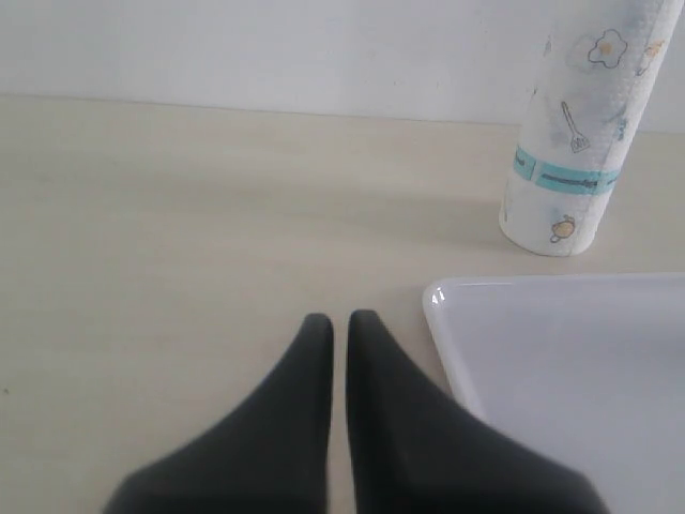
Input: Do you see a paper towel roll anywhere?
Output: Yep.
